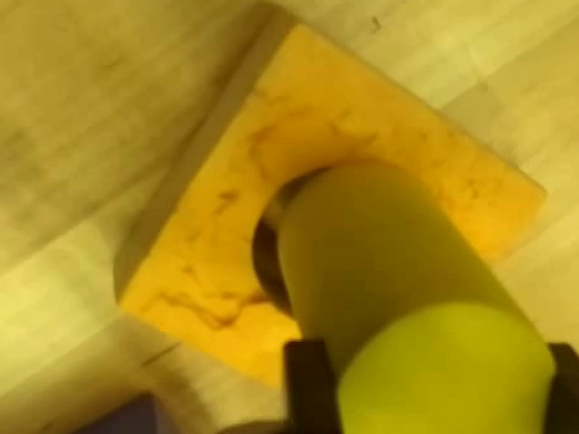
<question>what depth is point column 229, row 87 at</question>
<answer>0.214 meters</answer>
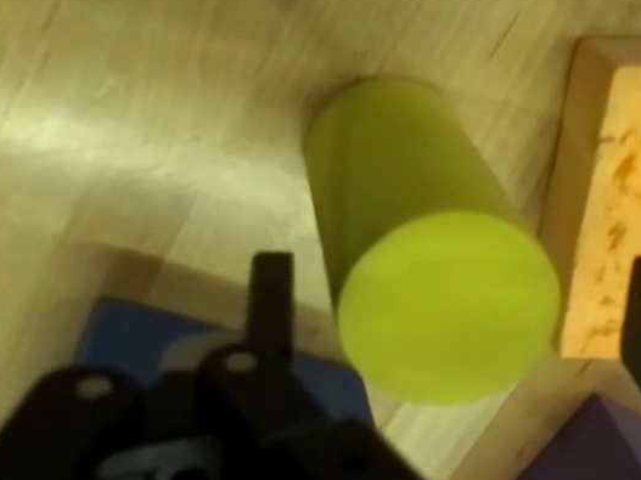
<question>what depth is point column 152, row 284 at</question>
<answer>0.226 meters</answer>
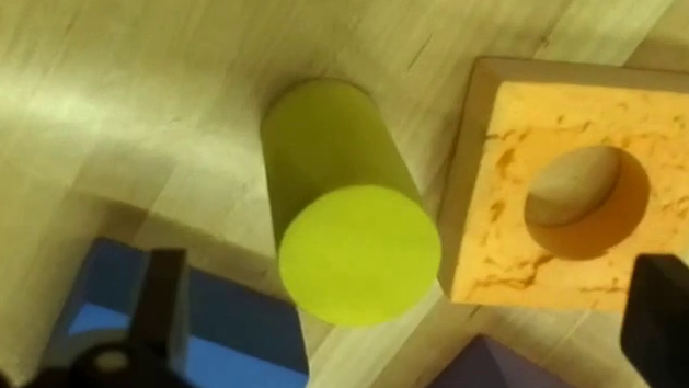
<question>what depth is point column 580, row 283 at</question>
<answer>0.262 meters</answer>
